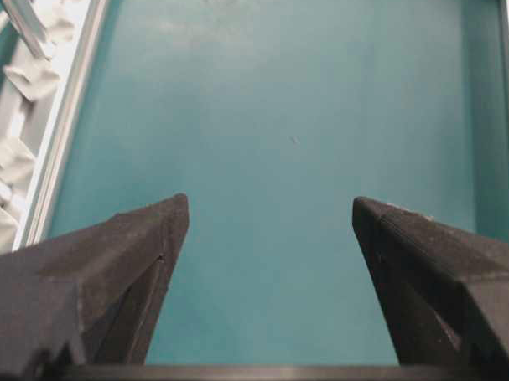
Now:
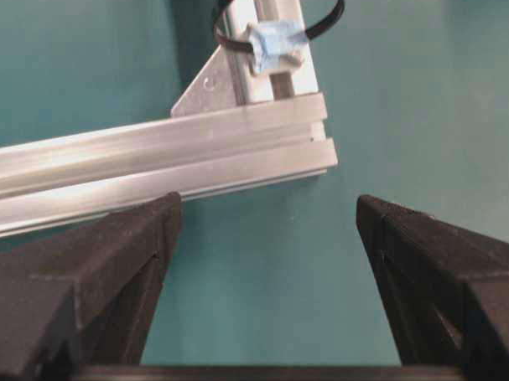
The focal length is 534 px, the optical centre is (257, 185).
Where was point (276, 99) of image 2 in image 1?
out of view
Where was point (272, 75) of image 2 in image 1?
out of view
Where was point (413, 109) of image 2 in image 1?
out of view
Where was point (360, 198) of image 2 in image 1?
moved
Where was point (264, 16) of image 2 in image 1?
out of view
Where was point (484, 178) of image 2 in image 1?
out of view
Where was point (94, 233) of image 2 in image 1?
on the gripper
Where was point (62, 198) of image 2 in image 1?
out of view
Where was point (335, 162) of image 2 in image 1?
out of view
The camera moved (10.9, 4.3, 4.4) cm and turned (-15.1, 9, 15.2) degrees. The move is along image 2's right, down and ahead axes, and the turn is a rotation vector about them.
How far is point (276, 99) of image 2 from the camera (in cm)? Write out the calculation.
Match in image 1: out of view, so can't triangulate
Depth by eye ≈ 21.3 cm
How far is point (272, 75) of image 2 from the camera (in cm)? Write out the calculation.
Match in image 1: out of view, so can't triangulate
Depth by eye ≈ 21.3 cm
